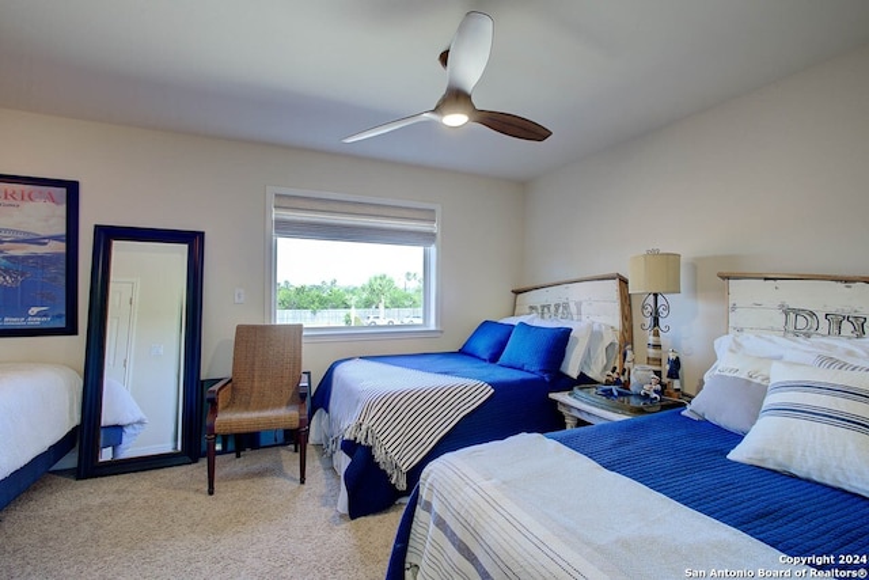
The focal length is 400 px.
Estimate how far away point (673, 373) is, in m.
2.557
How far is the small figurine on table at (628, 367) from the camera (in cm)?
279.5
